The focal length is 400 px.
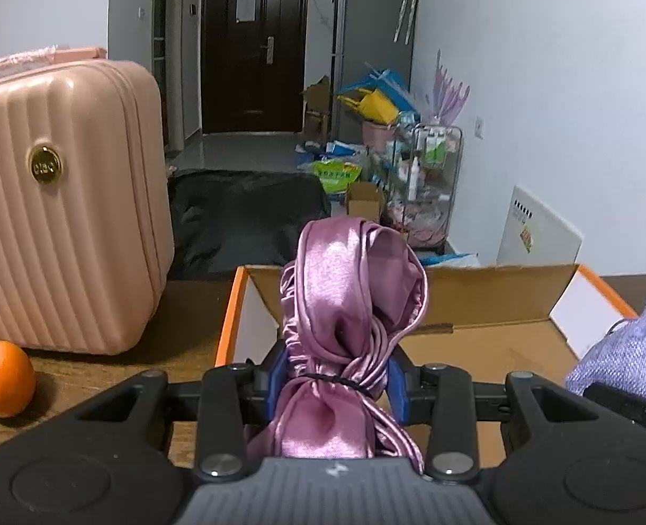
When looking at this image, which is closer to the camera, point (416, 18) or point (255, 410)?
point (255, 410)

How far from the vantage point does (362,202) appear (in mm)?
1980

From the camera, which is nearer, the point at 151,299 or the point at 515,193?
the point at 151,299

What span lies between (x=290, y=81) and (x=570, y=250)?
397.1cm

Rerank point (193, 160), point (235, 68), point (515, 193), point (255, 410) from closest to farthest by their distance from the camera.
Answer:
point (255, 410) → point (515, 193) → point (193, 160) → point (235, 68)

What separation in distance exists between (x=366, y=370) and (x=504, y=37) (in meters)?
1.637

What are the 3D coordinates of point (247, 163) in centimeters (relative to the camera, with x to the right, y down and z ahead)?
(-69.3, -89.4, 347.8)

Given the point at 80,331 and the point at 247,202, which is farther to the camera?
the point at 247,202

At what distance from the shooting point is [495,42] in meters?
1.351

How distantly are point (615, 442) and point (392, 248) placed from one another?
0.310 ft

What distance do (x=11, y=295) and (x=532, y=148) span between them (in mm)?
1415

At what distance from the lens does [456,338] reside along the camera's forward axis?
353mm

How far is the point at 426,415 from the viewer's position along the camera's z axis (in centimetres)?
10.0

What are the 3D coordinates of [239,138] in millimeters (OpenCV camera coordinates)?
(-978, -1430, 4358)

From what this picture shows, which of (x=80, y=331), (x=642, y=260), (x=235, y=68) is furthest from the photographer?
(x=235, y=68)

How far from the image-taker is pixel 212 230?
110.8 centimetres

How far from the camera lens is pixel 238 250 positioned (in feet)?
3.542

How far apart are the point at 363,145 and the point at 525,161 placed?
1.566 metres

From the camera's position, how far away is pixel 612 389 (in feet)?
0.490

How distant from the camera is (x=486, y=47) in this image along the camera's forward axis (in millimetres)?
1428

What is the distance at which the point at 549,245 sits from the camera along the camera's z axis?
1.090 metres

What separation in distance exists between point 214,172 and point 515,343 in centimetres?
98.2

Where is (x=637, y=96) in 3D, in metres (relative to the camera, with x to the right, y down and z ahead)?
(0.752, -0.396, 0.662)
